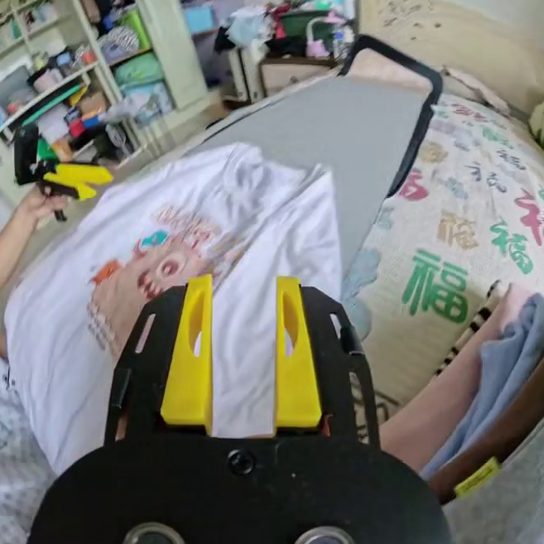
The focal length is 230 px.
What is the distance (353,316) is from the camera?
0.889 ft

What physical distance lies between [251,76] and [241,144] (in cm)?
169.3

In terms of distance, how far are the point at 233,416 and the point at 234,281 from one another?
15.9 centimetres

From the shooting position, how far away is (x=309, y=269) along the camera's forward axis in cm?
29.1

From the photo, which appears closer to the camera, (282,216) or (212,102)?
(282,216)

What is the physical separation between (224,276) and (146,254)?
148 mm

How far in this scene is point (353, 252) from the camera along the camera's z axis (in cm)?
29.9

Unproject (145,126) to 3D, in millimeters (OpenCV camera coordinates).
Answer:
(-1165, -1412, 1774)

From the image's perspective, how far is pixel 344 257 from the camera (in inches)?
11.67

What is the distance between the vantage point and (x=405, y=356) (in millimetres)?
236

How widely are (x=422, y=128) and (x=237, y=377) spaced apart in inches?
31.55

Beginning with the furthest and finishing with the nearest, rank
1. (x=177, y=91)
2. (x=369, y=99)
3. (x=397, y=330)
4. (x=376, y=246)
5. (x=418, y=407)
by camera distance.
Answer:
1. (x=177, y=91)
2. (x=369, y=99)
3. (x=376, y=246)
4. (x=397, y=330)
5. (x=418, y=407)

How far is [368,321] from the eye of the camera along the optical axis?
266mm

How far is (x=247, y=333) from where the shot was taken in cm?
25.3

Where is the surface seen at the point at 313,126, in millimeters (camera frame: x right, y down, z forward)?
(116, -383, 550)

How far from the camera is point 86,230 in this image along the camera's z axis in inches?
15.68

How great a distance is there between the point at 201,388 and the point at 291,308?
0.049m

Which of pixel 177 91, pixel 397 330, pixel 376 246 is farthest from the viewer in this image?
pixel 177 91

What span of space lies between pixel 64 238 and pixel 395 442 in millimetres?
672

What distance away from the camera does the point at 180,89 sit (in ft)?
5.904

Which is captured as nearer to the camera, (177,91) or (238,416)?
(238,416)

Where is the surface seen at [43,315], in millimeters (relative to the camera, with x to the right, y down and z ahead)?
(-400, 73, 281)

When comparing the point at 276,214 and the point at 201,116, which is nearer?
the point at 276,214
